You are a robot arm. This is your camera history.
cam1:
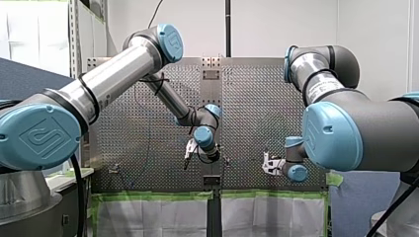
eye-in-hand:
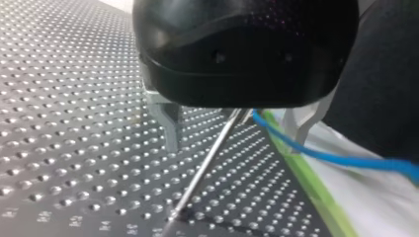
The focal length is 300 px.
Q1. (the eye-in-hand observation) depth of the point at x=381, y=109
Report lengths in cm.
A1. 77.8

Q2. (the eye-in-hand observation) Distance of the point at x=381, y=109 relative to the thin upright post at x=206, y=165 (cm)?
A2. 70.1

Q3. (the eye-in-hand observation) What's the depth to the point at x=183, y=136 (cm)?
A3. 37.1

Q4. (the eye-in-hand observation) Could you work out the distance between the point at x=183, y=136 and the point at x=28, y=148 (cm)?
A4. 17.0

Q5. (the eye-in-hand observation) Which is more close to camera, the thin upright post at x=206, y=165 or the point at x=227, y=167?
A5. thin upright post at x=206, y=165

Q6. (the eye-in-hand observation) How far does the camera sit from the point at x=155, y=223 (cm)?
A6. 23.9

